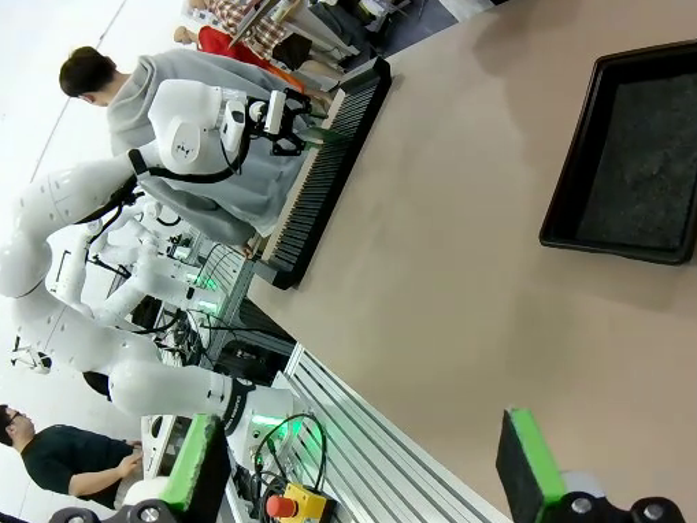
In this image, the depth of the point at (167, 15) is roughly 175.8 in.
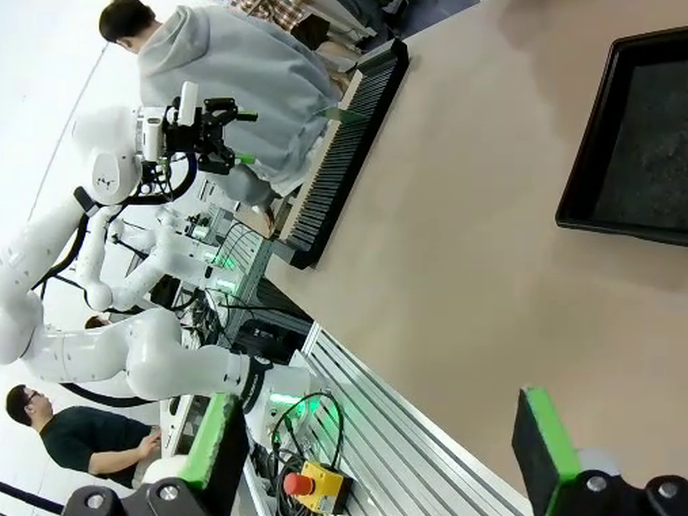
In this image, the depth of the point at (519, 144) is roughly 19.6 in.
